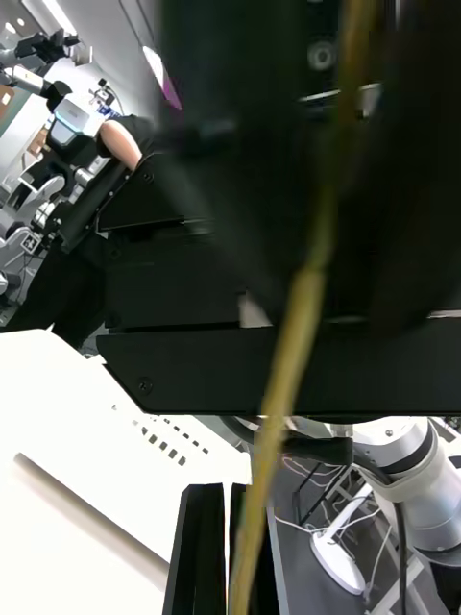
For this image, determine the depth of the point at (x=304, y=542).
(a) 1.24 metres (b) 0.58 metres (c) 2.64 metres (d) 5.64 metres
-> (c)
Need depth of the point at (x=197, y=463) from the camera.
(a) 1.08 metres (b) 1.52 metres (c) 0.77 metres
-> (c)
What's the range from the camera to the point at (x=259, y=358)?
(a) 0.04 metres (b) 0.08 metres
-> (b)
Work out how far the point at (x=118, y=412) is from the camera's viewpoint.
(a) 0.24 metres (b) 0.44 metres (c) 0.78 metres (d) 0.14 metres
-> (c)
